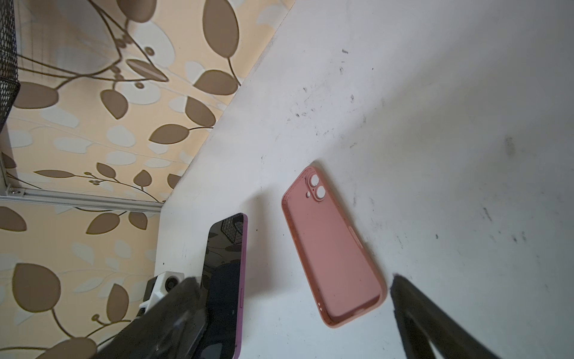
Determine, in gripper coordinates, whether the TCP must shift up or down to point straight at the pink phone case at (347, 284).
down

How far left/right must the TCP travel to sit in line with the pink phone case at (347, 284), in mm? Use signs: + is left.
-53

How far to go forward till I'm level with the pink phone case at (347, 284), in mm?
67

